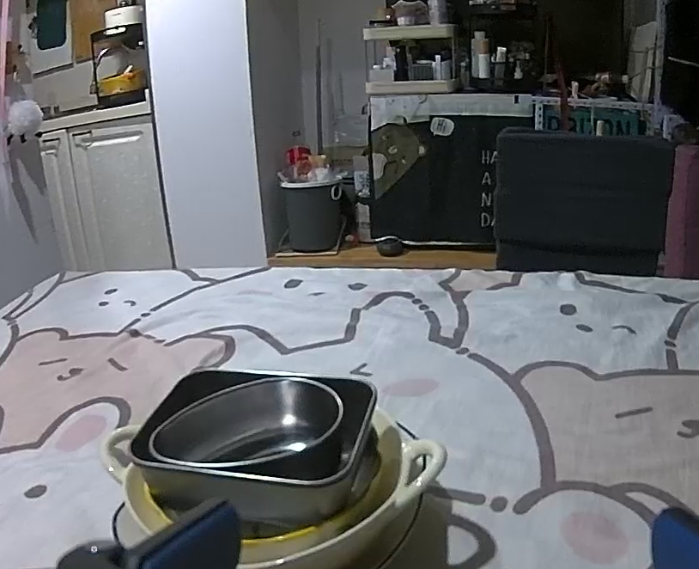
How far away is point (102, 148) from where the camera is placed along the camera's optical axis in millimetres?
2602

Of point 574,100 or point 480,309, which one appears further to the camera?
point 574,100

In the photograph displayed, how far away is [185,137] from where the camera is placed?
246.3 centimetres

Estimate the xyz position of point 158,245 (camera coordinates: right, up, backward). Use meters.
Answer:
(-0.838, 0.183, -2.720)

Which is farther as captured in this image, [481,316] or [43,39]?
[43,39]

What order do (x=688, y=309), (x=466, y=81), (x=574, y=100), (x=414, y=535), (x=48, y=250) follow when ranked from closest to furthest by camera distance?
(x=414, y=535)
(x=688, y=309)
(x=48, y=250)
(x=574, y=100)
(x=466, y=81)

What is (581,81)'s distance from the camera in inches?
88.79

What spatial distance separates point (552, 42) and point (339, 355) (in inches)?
81.47

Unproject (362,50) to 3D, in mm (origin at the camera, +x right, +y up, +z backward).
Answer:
(32, 1012, -2641)

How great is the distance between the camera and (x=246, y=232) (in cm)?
255.1

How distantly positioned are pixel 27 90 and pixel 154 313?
32.99 inches

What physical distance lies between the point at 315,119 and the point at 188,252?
0.789 meters

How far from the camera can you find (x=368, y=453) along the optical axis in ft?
1.179

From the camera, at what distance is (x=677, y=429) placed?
465 mm

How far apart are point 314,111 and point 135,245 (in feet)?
3.212

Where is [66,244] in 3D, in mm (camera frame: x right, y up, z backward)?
(-1353, 218, -2843)

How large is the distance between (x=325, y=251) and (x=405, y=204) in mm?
372

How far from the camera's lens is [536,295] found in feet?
2.428

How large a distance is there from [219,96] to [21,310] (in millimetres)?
1676

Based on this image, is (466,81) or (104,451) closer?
(104,451)

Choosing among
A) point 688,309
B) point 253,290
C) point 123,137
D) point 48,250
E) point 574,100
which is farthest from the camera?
point 123,137

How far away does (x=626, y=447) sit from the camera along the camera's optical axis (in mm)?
454

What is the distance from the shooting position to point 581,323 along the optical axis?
66.0 cm
